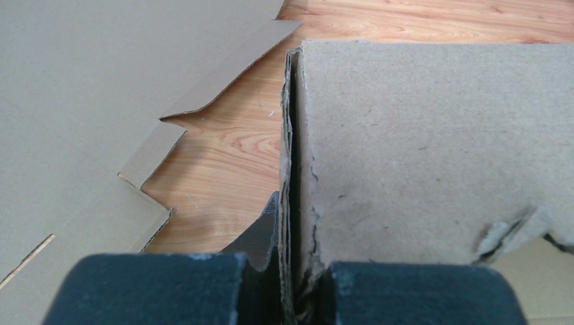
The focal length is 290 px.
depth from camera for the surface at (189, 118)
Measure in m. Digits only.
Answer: 0.273
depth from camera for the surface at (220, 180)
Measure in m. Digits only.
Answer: 0.247
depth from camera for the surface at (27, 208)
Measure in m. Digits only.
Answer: 0.225
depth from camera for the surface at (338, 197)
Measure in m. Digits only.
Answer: 0.075
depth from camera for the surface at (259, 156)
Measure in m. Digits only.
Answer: 0.260
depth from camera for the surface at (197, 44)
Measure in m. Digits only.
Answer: 0.312
